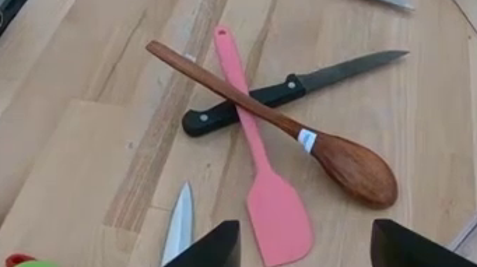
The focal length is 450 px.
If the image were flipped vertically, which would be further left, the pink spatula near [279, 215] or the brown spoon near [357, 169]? the pink spatula
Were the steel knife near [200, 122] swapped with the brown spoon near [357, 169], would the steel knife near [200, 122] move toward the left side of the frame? no
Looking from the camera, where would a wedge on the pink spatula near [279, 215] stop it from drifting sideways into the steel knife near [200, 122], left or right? left
